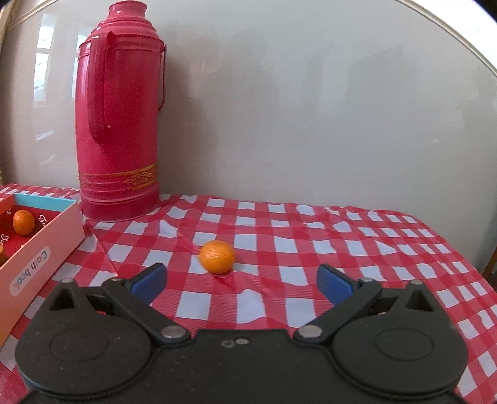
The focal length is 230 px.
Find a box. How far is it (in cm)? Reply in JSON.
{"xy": [61, 229], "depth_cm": 21.3}
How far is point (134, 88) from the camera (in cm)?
26.4
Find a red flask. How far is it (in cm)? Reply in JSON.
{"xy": [121, 61], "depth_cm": 22.9}
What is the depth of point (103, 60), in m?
0.20
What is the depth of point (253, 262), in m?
0.27
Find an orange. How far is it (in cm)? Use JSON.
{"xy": [216, 257], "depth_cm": 23.2}
